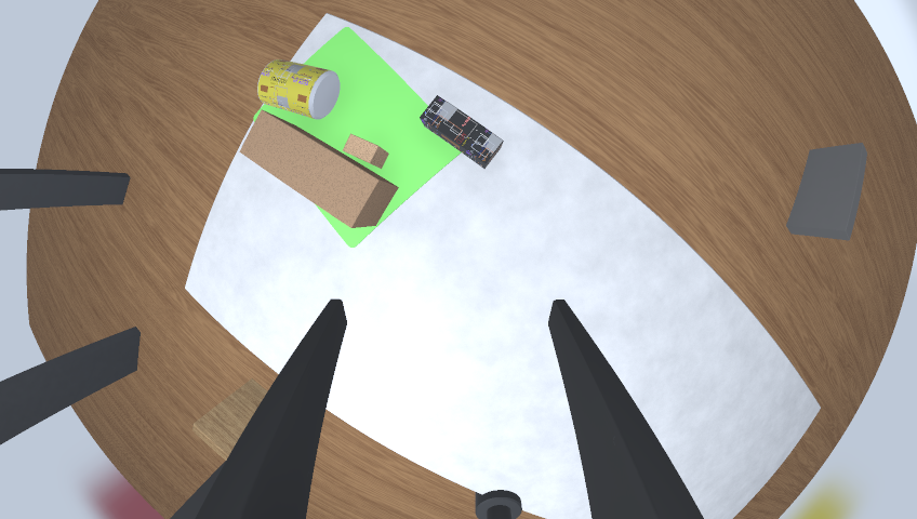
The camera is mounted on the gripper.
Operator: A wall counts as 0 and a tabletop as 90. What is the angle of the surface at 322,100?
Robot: 0°
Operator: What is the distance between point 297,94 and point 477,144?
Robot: 253 mm
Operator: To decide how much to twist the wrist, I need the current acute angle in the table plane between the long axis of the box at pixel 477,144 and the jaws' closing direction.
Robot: 36°
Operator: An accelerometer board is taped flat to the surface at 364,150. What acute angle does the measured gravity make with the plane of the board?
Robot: 90°
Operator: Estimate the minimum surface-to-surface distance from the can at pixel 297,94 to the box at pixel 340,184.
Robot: 15 mm
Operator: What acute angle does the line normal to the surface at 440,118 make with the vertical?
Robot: 0°
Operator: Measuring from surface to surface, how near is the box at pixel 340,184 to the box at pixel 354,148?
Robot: 5 mm
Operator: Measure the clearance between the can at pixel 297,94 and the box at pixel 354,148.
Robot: 70 mm
